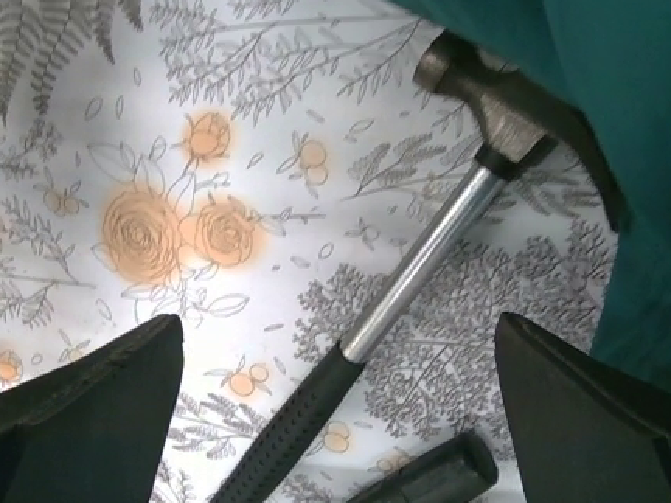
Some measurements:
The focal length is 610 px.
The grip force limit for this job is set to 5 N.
> Depth reading at the spot at pixel <232, 437>?
about 27.6 cm
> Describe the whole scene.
A claw hammer with a silver shaft and black grip lies diagonally on a white surface printed with grey leaves and peach-coloured flowers. Teal fabric covers the right side and part of the top, and the rounded end of a black object shows at the bottom. Two dark gripper fingers come in from the lower left and right.
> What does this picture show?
It shows a gripper's view of a hammer on a floral-patterned surface, next to some teal fabric.
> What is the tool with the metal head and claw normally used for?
Driving and pulling nails
> Camera-to-spot at pixel <370, 17> range?
about 21.1 cm
> What's the distance to the hammer at <375, 336> from the camera position?
about 22.5 cm
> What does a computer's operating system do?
It manages the computer's hardware and lets other programs run.
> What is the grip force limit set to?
5 N
> Calculate the distance from the spot at pixel <584, 343> to the hammer at <375, 336>.
about 7.4 cm
